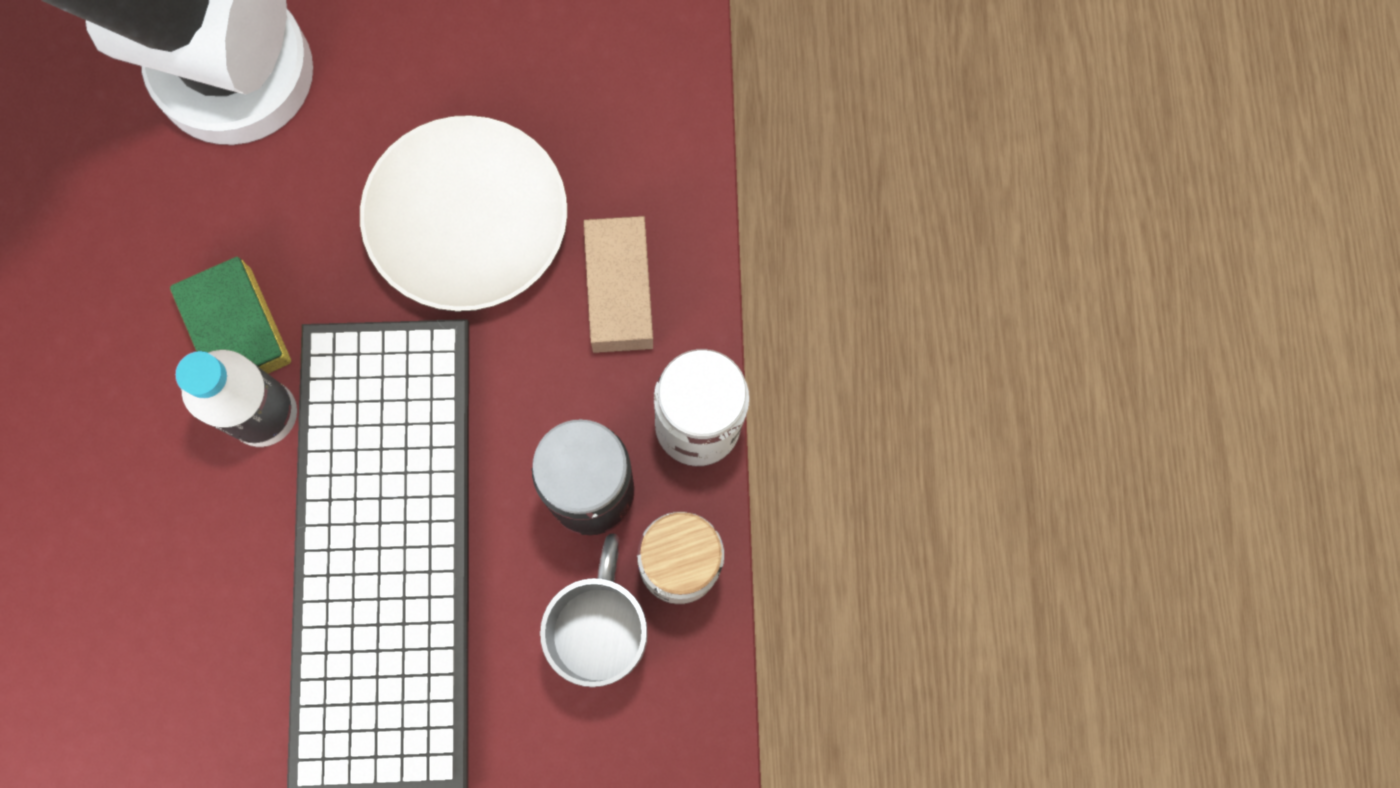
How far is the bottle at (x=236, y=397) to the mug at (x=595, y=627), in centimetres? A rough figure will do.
about 31 cm
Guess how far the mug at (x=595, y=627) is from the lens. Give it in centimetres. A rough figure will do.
about 93 cm
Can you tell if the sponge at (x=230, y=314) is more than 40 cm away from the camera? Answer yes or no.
yes
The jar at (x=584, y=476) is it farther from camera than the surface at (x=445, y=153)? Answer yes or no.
no
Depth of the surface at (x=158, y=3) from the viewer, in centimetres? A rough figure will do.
about 81 cm
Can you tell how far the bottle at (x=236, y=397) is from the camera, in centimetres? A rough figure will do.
about 86 cm
